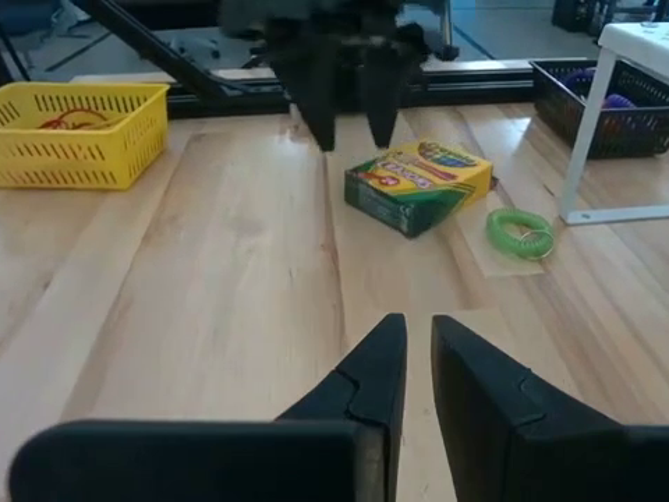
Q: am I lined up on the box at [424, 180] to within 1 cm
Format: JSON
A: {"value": false}
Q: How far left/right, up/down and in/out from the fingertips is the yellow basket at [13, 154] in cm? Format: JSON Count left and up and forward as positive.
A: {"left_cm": 30, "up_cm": 1, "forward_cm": 26}
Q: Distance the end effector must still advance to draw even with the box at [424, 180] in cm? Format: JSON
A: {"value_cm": 24}
